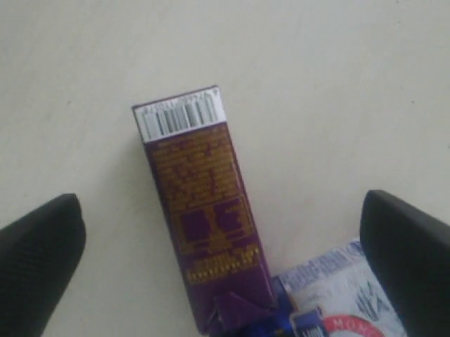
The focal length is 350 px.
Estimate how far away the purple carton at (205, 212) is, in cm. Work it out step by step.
True size ≈ 3.0 cm
Endpoints: (166, 223), (247, 201)
Apparent size = √((247 − 166)² + (223 − 201)²) = 84 px
Depth = focal length × true size / apparent size = 350 × 3.0 / 84 = 12.5 cm
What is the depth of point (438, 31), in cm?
17.2
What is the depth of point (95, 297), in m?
0.18
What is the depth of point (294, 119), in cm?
17.2
